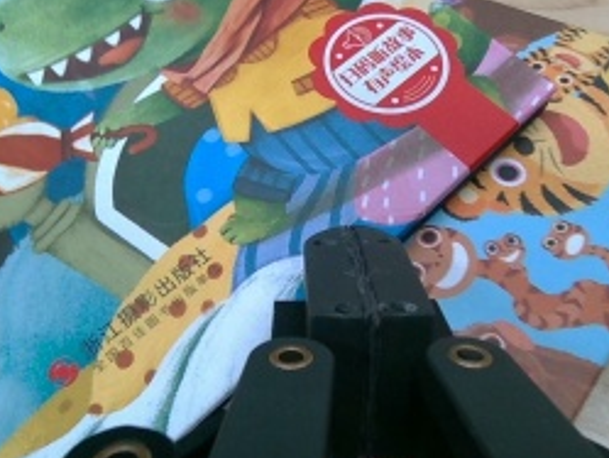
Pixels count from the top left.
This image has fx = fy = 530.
Estimate depth: the spot at pixel <23, 339>. A rough figure will do. Use a full sentence.
Relative to the camera, the spot at pixel <23, 339> sits at a depth of 9 centimetres.
Which lies at the greater depth: the spot at pixel <314, 390> or the spot at pixel <507, 52>? Use a full sentence.
Measured from the camera, the farther of the spot at pixel <314, 390> and the spot at pixel <507, 52> is the spot at pixel <507, 52>.
how far the spot at pixel <319, 121> from the spot at pixel <536, 295>
A rough figure will do. Use a full sentence.
Between the spot at pixel <319, 121> and the spot at pixel <536, 295>, the distance is 6 centimetres.
How much larger is the depth of the spot at pixel <133, 11> than that of the spot at pixel <319, 121>? A rough figure will do. Use a full sentence.
How much farther the spot at pixel <133, 11> is than the spot at pixel <319, 121> from the camera: 3 centimetres.
Find the distance between the spot at pixel <209, 106> and the camera. A rough figure will do. Use a full sentence.
From the lens, the spot at pixel <209, 106> is about 11 centimetres away.
distance from camera to the spot at pixel <536, 295>? A rough figure will do. Use a full sentence.
The image puts the spot at pixel <536, 295> at a depth of 11 centimetres.
How long would a straight line from the spot at pixel <507, 52> to the spot at pixel <133, 11> be? A rough figure will do. Use a full sentence.
As the crow flies, the spot at pixel <507, 52> to the spot at pixel <133, 11> is 10 centimetres.
Find the distance between the spot at pixel <23, 339> and the spot at pixel <314, 390>. A rough figure will do. Use a full sentence.
The Euclidean distance from the spot at pixel <23, 339> to the spot at pixel <314, 390> measures 6 centimetres.
